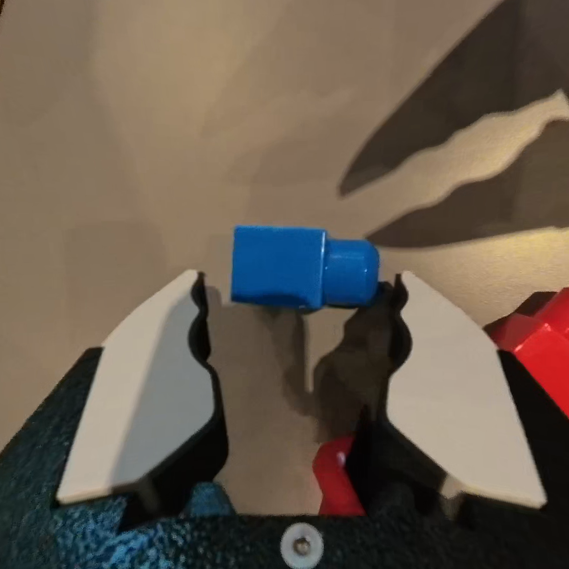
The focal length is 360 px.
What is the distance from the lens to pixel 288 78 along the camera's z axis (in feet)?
0.56

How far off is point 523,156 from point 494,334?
74 mm

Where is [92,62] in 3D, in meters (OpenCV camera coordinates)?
(-0.102, -0.119, 0.202)

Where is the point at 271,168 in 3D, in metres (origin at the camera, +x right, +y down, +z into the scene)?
(-0.006, -0.056, 0.175)

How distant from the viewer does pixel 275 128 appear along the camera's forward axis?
17.4 centimetres

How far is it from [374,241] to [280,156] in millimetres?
61

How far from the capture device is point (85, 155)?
20.4cm

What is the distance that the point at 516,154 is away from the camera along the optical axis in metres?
0.15

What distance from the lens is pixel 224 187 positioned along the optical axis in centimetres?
18.2

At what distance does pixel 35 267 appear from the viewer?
0.708 feet

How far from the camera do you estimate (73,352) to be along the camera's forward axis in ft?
0.69

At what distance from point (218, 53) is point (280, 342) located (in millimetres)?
145

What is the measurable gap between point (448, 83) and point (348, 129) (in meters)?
0.04

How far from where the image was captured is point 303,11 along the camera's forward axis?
169 mm

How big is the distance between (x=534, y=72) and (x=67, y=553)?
0.668 ft

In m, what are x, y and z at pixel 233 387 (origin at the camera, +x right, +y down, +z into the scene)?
(-0.025, 0.053, 0.183)

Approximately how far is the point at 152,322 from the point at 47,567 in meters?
0.06

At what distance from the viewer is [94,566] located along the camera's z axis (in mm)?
47
